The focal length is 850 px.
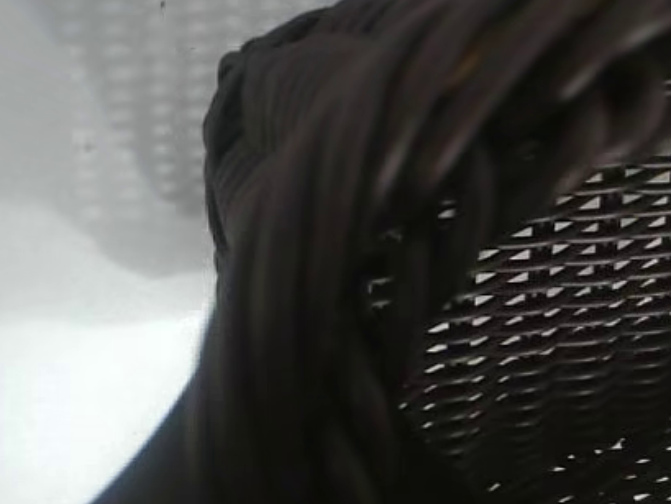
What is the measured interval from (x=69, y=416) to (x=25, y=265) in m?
0.05

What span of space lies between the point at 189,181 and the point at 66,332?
0.178ft

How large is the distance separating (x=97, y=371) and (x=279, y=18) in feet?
0.37

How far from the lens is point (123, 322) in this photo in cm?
23.7

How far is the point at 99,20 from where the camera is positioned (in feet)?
0.64

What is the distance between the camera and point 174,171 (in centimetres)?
22.1

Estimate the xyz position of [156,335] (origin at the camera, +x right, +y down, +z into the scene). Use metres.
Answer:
(-0.052, 0.024, 0.245)

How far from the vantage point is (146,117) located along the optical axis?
210 mm

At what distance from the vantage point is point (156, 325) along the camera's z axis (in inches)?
9.56

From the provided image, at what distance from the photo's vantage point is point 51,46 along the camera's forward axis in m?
0.19

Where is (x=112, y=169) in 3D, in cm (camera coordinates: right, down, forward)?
(-5.7, -2.1, 21.3)

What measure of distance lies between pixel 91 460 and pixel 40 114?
4.44 inches

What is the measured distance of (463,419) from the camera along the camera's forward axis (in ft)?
0.66

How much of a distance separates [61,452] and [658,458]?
16.5 cm

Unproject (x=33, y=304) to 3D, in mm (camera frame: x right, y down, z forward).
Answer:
(-80, 14, 222)

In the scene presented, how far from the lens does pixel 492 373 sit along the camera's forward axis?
0.20 m

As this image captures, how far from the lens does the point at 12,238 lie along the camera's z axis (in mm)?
210

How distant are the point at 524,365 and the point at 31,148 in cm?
12.8
